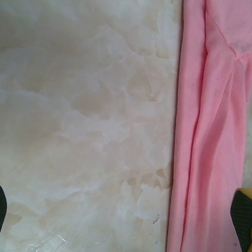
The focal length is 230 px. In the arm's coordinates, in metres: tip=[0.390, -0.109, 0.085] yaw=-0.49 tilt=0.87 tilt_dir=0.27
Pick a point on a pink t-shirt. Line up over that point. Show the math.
Pink t-shirt: at (213, 119)
Going straight down, the gripper lands at: (47, 175)
Error right in the image ≈ 0.177 m
Error up in the image ≈ 0.046 m
Image right, in the arm's axes = (cos(yaw), sin(yaw)) = (cos(-0.49), sin(-0.49)) = (0.882, -0.471)
Image up, in the arm's axes = (-sin(yaw), cos(yaw)) = (0.471, 0.882)
Move = error right × image right + error up × image up = 0.177 × (0.882, -0.471) + 0.046 × (0.471, 0.882) = (0.178, -0.043) m
New position = tip + move = (0.390, -0.109) + (0.178, -0.043) = (0.568, -0.152) m
Distance to move = √(0.178² + (-0.043)²) = 0.183 m
Lined up to begin with (within 0.02 m)? 0.183 ≥ 0.02, so no
